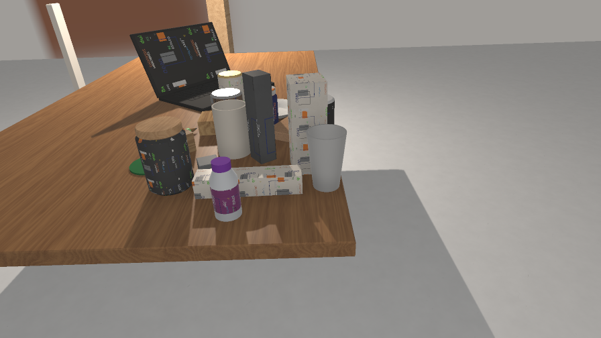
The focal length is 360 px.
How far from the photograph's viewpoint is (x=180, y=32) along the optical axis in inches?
48.54

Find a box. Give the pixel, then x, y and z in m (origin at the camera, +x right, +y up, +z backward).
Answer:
[304,113], at (0.008, 0.100, -0.647)

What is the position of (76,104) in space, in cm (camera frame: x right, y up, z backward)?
(-72.2, 20.8, -115.3)

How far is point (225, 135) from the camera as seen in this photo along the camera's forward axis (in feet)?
2.46

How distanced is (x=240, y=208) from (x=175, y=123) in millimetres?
192

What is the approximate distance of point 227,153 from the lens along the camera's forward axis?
77.2 centimetres

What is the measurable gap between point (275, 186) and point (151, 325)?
0.82 m

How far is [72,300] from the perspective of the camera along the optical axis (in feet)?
4.09

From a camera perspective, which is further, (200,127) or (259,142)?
(200,127)

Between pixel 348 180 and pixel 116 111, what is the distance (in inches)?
46.47

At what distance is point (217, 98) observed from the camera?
81.3cm

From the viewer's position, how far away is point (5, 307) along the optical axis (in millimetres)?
1229

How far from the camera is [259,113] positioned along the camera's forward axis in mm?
703

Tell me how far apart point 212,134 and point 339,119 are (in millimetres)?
1886

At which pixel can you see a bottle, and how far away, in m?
(225, 190), 0.555 m

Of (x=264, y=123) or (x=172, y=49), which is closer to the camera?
(x=264, y=123)

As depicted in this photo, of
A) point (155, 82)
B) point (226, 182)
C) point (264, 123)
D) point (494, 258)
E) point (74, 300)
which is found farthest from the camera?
point (494, 258)

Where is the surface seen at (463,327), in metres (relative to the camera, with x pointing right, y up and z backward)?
(0.505, -0.490, -1.108)

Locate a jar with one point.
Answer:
[164,155]

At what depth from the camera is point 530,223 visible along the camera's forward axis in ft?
5.06
